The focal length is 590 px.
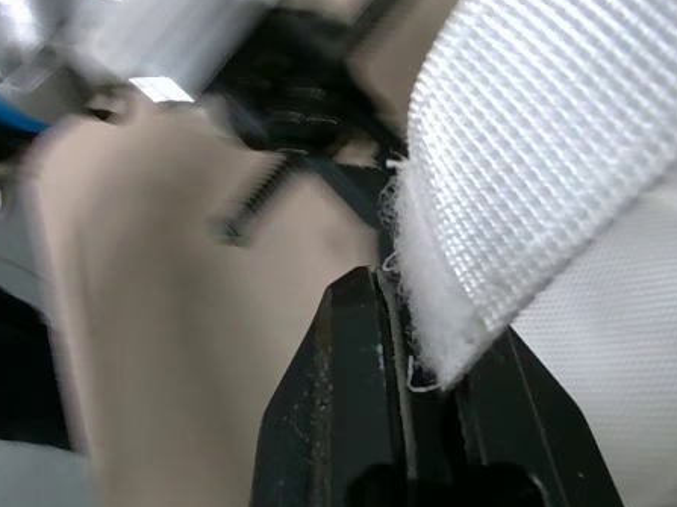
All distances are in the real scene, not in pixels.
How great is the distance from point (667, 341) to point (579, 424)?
0.129m

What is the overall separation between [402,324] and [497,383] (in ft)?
0.041

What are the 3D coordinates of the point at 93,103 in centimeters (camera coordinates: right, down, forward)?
(-10.3, -6.3, 24.5)

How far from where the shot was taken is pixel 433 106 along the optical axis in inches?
2.61

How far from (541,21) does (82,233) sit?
1.188ft

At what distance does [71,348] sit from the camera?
0.333 metres

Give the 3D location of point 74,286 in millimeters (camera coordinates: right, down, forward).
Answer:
(-157, 20, 354)

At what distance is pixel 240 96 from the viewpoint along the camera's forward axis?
180 millimetres

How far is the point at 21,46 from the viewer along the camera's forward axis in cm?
22.3

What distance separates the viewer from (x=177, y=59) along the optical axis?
0.134 meters

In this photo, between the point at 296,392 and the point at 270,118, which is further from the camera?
the point at 270,118

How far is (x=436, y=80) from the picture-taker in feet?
0.216

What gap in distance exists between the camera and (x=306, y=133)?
0.187 meters

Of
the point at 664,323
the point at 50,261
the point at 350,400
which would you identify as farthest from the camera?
the point at 50,261

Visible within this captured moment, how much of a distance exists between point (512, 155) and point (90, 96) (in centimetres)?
22.3

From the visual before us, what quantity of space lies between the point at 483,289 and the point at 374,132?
0.490 feet

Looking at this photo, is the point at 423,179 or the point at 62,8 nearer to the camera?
the point at 423,179

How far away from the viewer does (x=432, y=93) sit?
0.217ft

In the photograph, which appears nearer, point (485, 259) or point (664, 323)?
point (485, 259)

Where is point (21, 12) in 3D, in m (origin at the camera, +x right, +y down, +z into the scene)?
(-0.119, -0.090, 0.217)

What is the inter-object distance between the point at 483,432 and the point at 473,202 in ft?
0.077

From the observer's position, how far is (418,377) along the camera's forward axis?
66 millimetres

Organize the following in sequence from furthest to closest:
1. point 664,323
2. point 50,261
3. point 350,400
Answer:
1. point 50,261
2. point 664,323
3. point 350,400
